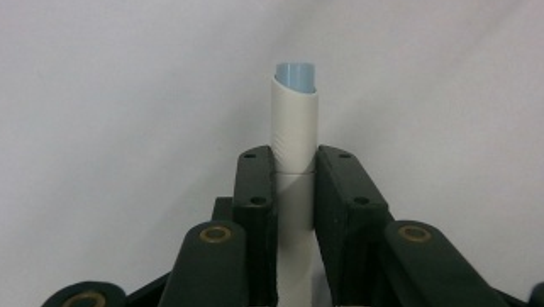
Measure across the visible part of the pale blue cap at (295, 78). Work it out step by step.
Real size ≈ 1.0 cm
Endpoints: (275, 78), (314, 78)
Size in the image = 314 - 275 = 39 px
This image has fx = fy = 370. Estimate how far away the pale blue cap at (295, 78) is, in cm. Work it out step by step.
Depth = focal length · real size / size in the image = 370 · 1.0 / 39 = 9.5 cm
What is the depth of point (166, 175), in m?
0.145
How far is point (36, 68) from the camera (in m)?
0.153
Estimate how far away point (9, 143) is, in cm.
15.4
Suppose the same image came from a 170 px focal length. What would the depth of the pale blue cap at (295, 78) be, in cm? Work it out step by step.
Depth = focal length · real size / size in the image = 170 · 1.0 / 39 = 4.4 cm
